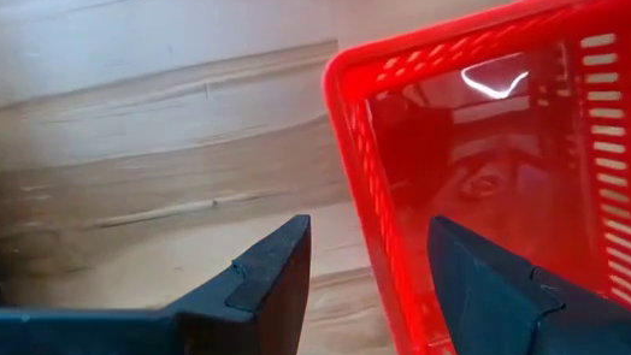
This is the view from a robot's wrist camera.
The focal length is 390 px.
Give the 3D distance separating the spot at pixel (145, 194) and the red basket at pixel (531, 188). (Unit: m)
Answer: 0.170
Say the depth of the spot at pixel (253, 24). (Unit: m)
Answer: 0.155
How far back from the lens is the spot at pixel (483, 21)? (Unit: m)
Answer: 0.102
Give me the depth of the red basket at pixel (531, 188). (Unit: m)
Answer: 0.164
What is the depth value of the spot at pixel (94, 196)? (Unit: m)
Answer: 0.178
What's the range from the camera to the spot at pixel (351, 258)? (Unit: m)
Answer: 0.182
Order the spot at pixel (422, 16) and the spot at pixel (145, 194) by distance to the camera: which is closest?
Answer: spot at pixel (422, 16)
